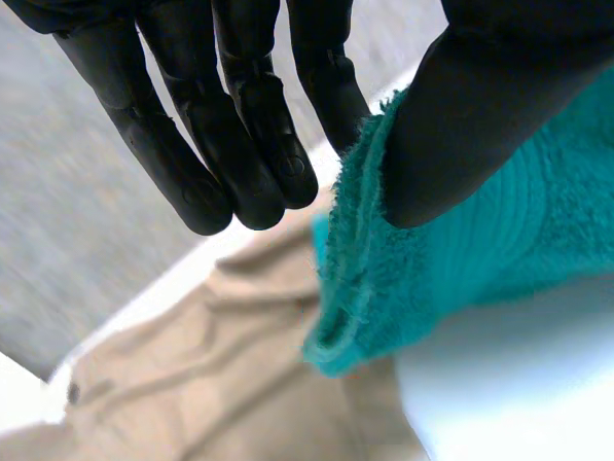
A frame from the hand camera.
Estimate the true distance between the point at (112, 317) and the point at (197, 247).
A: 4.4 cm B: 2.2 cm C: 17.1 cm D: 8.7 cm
C
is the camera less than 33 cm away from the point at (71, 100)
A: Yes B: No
B
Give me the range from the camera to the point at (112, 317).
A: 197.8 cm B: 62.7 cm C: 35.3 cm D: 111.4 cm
B
